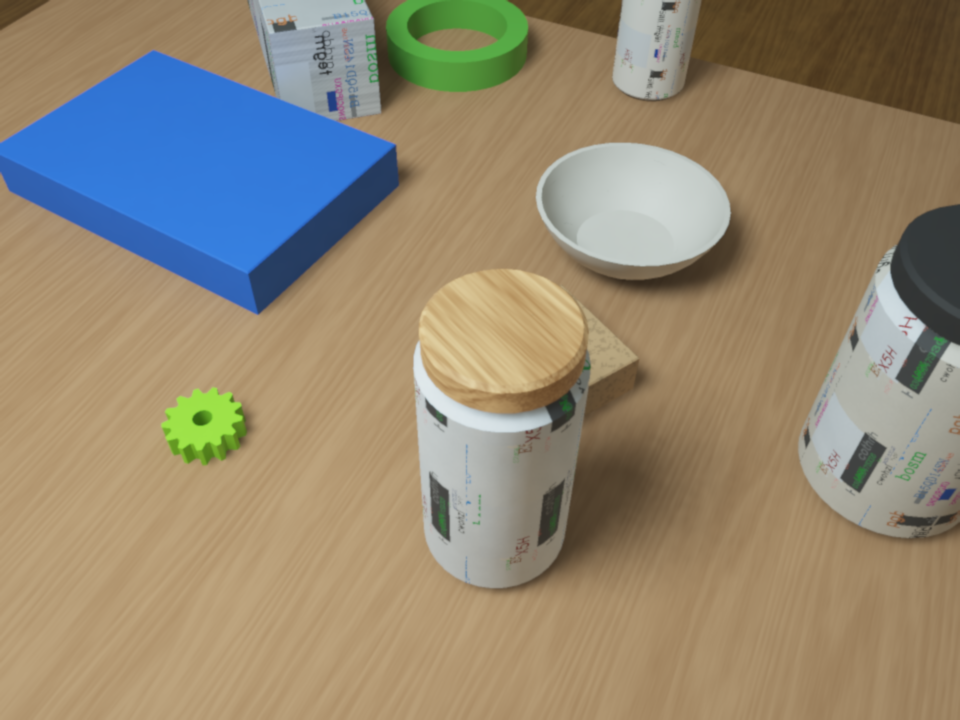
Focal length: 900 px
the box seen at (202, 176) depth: 542 mm
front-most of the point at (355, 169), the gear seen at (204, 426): the gear seen at (204, 426)
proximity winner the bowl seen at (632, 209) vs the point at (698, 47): the bowl seen at (632, 209)
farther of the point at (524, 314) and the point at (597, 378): the point at (597, 378)
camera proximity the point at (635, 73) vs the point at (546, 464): the point at (546, 464)
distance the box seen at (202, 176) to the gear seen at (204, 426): 175 mm
